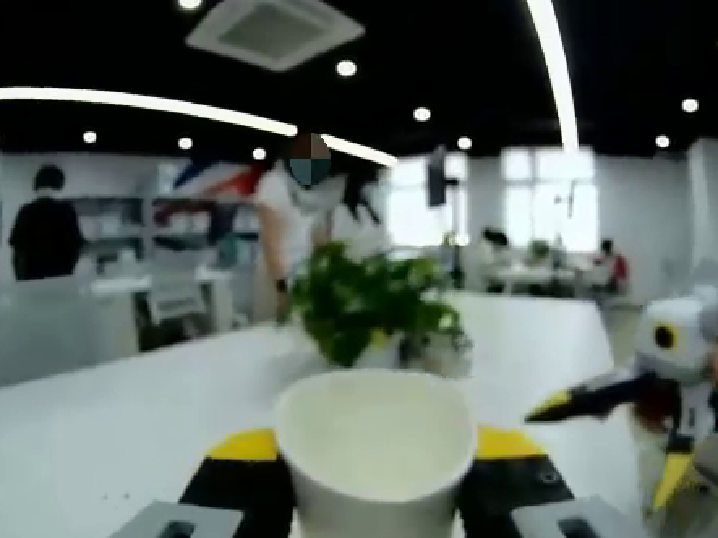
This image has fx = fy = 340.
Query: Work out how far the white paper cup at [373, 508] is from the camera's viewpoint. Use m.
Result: around 0.068 meters
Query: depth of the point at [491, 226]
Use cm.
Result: around 529.3 centimeters
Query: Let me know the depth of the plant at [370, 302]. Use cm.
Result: around 65.5 centimeters
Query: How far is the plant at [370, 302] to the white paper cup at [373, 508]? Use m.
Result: around 0.587 meters
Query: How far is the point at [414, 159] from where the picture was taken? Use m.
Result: around 5.834 meters
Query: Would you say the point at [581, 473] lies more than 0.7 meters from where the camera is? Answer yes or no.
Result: no
